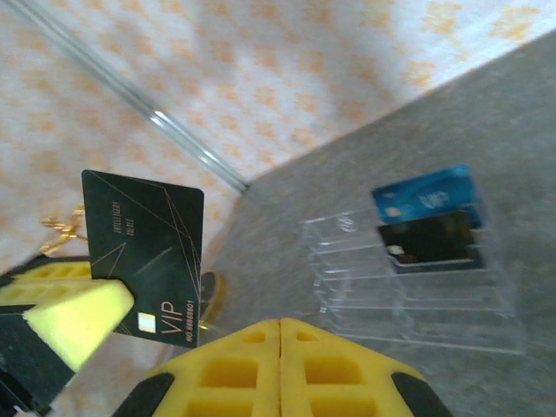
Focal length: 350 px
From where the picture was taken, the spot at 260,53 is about 65.6 centimeters away.
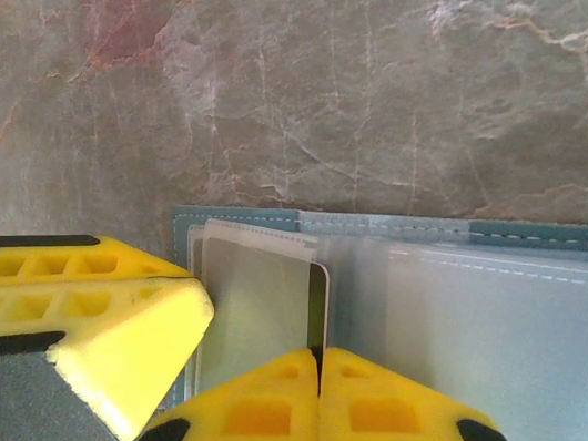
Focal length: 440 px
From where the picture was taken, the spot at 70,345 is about 9.6 centimeters away.
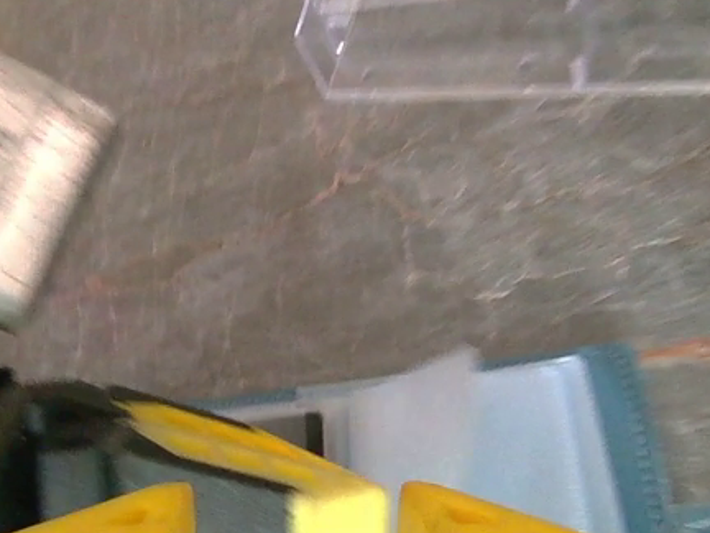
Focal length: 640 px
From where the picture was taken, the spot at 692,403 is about 17.1 centimeters away.
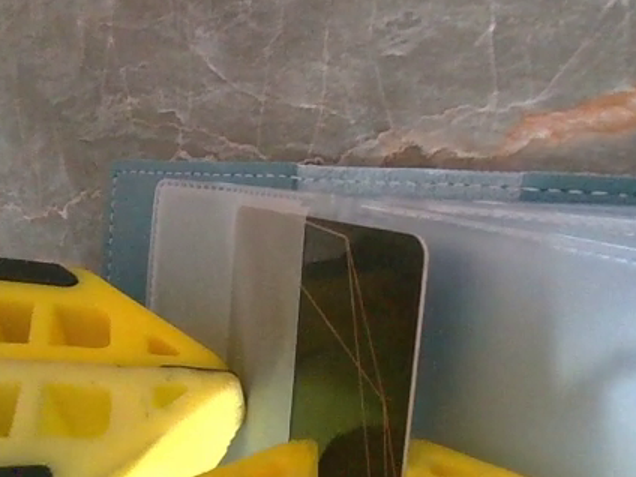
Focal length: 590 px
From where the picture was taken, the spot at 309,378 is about 10.2 centimeters away.
